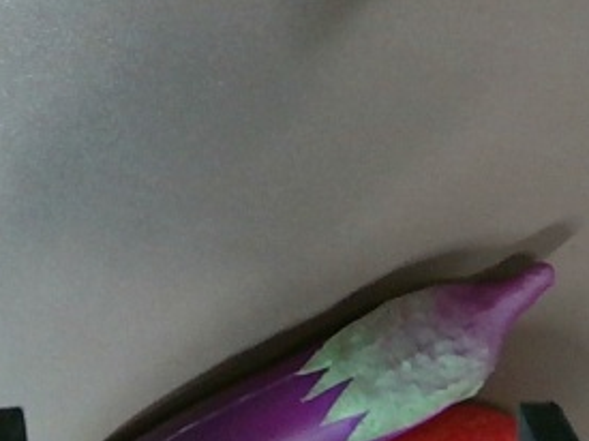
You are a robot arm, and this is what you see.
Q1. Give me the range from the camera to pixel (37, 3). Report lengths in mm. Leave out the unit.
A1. 210

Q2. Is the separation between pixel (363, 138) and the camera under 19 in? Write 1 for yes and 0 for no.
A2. 1

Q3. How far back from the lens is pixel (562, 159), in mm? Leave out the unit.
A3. 229

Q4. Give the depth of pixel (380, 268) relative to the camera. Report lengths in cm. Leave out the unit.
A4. 25.8

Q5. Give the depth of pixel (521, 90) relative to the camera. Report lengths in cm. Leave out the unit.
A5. 21.6

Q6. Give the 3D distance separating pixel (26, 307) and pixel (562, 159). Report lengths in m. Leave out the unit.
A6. 0.174

